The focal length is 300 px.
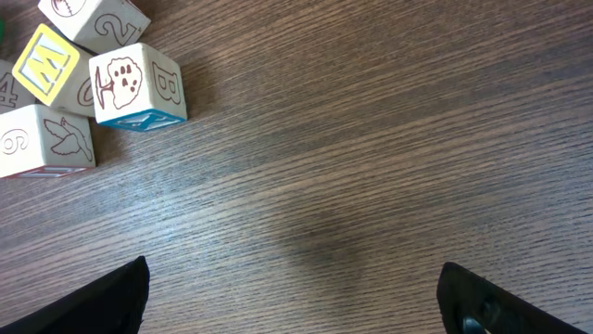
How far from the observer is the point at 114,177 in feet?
0.548

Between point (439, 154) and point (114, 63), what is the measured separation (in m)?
0.151

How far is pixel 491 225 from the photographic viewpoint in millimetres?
128

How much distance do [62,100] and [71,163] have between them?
32 millimetres

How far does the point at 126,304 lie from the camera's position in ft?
0.272

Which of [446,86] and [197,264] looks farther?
[197,264]

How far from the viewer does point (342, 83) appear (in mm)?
144

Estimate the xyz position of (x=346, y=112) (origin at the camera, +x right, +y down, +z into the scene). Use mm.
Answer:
(25, -25, 143)

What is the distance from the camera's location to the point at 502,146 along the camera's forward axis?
0.422 feet

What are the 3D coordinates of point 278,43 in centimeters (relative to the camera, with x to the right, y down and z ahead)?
(-0.8, -6.2, 15.1)

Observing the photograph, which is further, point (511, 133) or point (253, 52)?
point (253, 52)

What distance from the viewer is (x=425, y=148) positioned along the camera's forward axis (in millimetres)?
135

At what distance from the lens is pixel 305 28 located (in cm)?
14.9

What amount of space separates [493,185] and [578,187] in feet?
0.103

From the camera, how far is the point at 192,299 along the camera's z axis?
15.4 cm

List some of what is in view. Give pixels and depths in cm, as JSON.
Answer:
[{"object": "yellow cube", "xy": [51, 63], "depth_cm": 14.2}]

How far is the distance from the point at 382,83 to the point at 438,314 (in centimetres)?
10.6

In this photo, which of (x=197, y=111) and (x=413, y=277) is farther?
(x=197, y=111)
